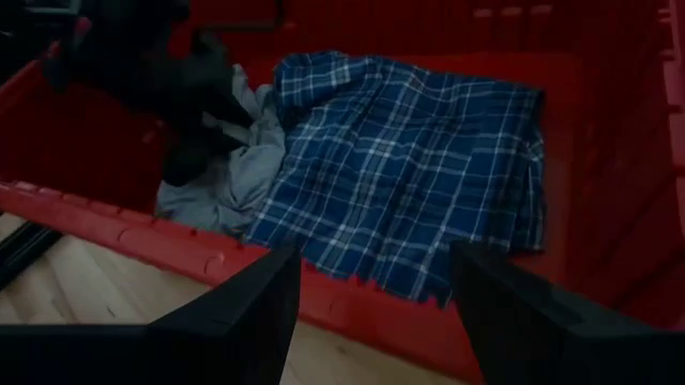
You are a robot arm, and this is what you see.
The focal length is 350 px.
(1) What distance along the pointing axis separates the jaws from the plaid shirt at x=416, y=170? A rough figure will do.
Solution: about 0.25 m
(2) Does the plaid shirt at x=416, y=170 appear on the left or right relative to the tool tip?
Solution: right
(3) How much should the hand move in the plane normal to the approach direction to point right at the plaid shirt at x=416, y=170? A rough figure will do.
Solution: 0.06 m right, 0.05 m down
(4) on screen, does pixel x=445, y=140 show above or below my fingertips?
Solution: above
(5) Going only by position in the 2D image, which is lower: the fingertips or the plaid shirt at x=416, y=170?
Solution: the fingertips
